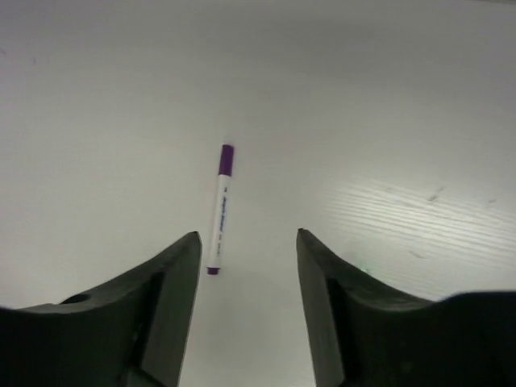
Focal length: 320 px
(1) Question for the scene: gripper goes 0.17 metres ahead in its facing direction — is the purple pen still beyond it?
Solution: No.
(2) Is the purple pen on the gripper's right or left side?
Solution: Left, as far as I can tell.
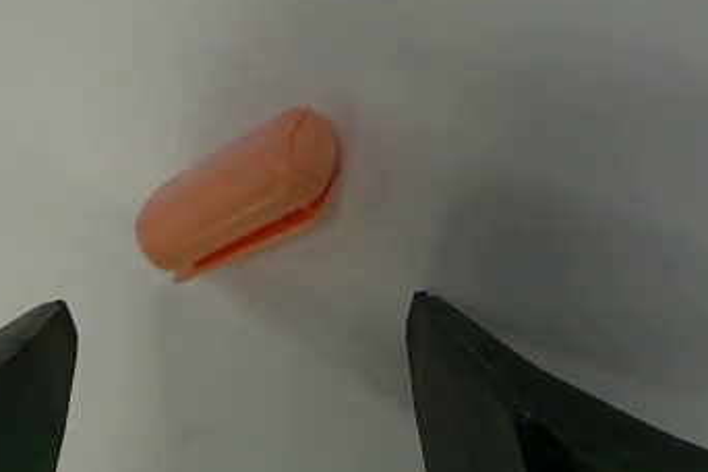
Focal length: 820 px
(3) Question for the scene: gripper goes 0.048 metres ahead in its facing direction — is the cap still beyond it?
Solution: No.
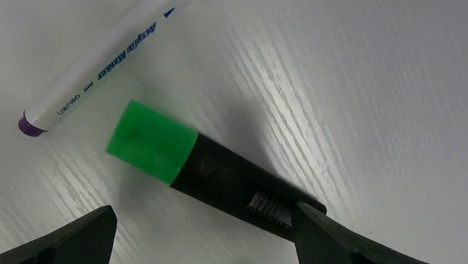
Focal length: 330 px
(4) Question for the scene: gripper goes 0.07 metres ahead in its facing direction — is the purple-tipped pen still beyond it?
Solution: No.
